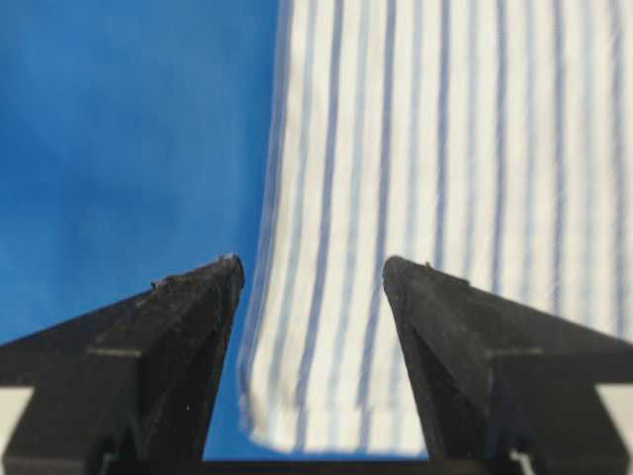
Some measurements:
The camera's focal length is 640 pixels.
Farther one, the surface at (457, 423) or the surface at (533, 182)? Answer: The surface at (533, 182)
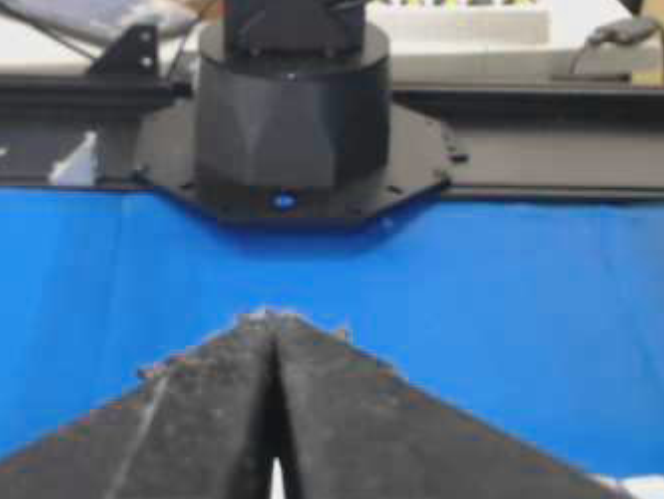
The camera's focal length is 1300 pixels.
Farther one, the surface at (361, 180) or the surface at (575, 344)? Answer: The surface at (361, 180)
